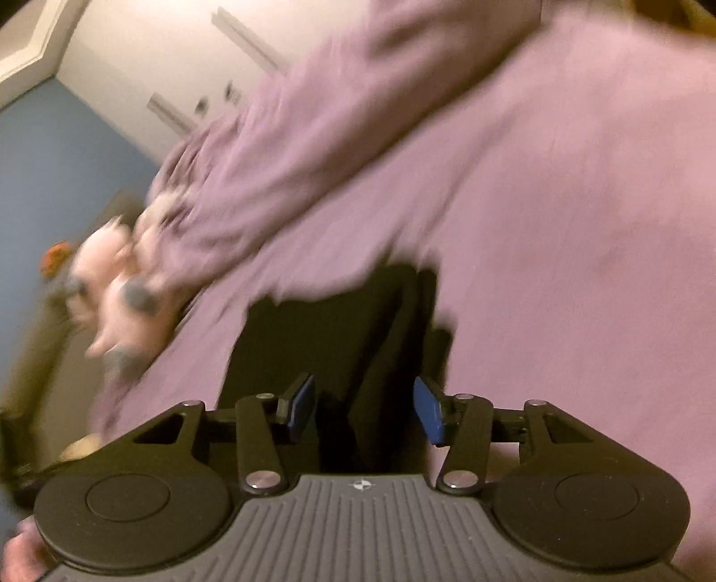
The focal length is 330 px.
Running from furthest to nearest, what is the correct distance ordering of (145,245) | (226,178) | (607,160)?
(145,245) > (226,178) > (607,160)

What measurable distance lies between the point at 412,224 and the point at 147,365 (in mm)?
793

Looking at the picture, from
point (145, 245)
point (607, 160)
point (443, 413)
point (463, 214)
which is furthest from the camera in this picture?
point (145, 245)

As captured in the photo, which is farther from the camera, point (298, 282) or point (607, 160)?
point (298, 282)

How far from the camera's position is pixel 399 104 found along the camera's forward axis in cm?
39.5

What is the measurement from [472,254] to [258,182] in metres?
0.444

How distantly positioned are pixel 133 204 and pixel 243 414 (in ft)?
7.040

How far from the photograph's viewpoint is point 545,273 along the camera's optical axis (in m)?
0.183

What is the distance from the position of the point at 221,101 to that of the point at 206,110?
0.455 ft

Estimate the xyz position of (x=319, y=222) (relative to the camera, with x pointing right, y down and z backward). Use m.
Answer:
(-0.060, -0.117, -0.466)

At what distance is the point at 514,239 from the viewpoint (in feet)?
0.700

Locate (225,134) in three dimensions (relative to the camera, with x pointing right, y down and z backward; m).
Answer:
(-0.378, -0.473, -0.790)

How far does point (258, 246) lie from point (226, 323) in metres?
0.159

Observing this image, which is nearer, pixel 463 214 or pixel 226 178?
pixel 463 214

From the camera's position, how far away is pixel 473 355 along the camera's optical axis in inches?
7.49

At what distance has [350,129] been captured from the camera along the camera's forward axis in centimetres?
42.4

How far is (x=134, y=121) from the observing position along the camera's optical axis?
1.844 metres

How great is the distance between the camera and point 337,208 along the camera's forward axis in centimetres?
44.9

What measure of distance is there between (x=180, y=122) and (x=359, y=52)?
220.2cm

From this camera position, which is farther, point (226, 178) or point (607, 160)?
point (226, 178)

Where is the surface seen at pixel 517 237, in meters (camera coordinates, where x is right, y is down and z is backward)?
(0.109, -0.046, -0.212)

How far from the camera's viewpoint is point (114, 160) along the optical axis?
183.8 centimetres

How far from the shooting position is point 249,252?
0.599m
